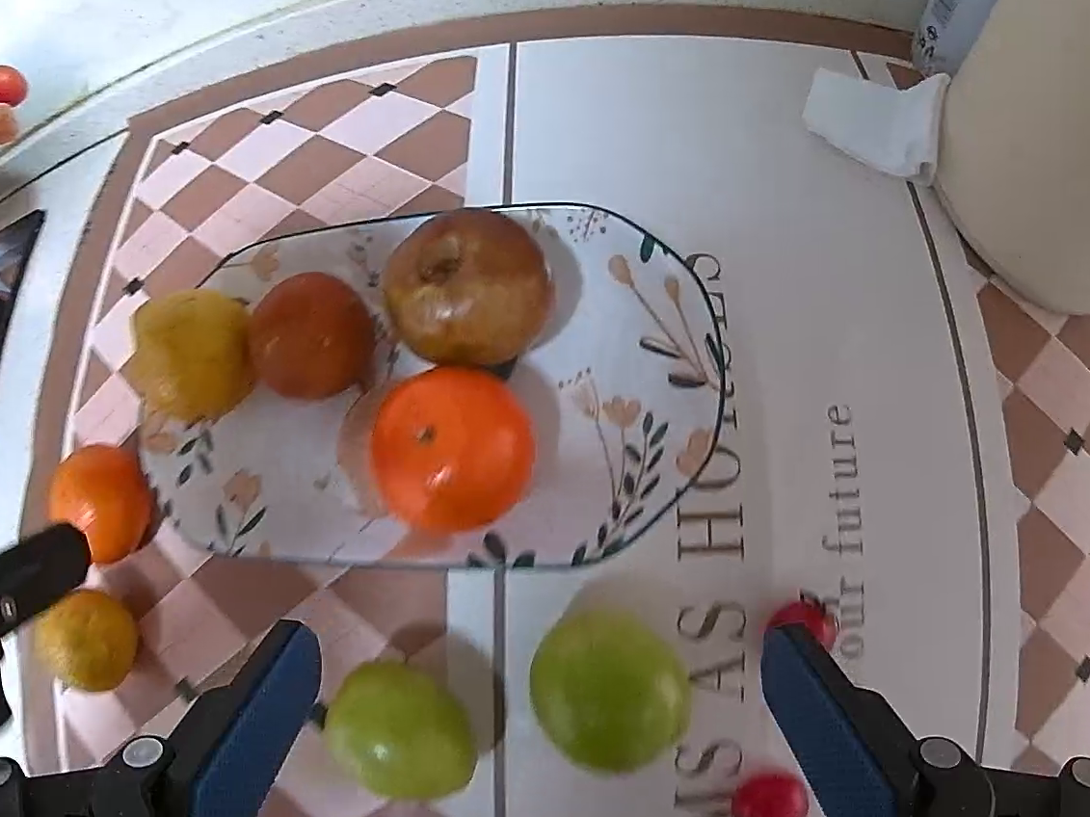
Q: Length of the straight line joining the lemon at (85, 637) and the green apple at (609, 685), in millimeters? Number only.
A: 248
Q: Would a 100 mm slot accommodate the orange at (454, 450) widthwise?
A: yes
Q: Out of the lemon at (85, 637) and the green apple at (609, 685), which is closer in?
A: green apple
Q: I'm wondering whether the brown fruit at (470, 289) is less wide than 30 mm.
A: no
